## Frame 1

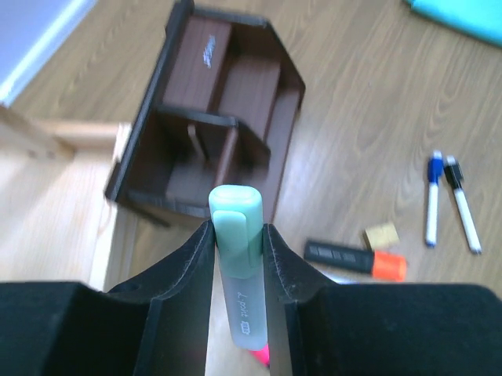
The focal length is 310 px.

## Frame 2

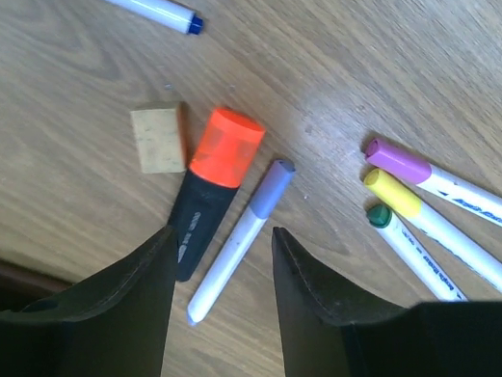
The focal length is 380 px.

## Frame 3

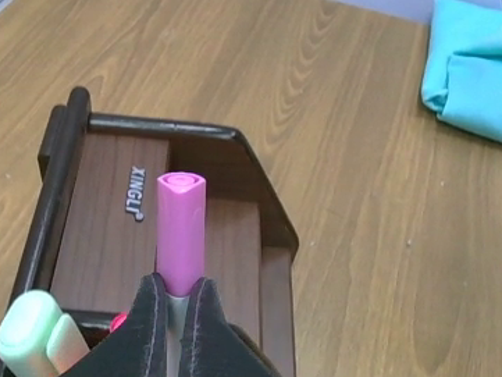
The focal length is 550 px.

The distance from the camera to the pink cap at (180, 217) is 13.3 centimetres.
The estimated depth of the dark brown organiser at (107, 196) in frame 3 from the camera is 22.8 centimetres.
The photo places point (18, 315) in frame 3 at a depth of 15.2 centimetres.
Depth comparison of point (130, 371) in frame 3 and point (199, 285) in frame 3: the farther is point (199, 285) in frame 3.
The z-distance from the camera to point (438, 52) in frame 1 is 40.5 centimetres.
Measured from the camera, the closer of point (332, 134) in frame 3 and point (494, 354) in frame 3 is point (494, 354) in frame 3.
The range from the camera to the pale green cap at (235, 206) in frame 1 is 13.1 centimetres.
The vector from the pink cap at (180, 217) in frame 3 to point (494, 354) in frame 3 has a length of 28.8 centimetres.
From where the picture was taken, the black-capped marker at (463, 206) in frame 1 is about 34.1 centimetres away.
